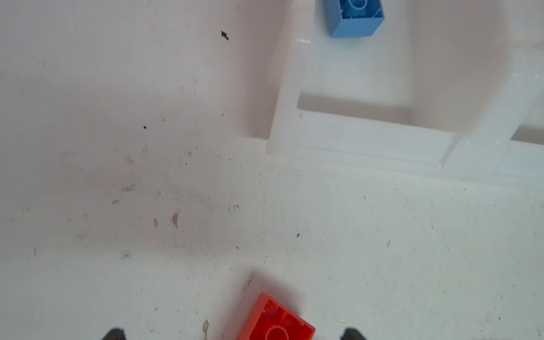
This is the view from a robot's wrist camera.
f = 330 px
The camera's distance to the spot at pixel (155, 75) comes out to 22.1 cm.
The spot at pixel (327, 144) and the spot at pixel (477, 325) differ in depth, and the closer of them is the spot at pixel (327, 144).
The camera sees the spot at pixel (140, 212) at a depth of 20.2 cm.
Relative to the camera, the spot at pixel (166, 24) sits at a depth of 23.0 cm.
Between the spot at pixel (541, 227) and the spot at pixel (17, 287), the one closer to the camera is the spot at pixel (17, 287).
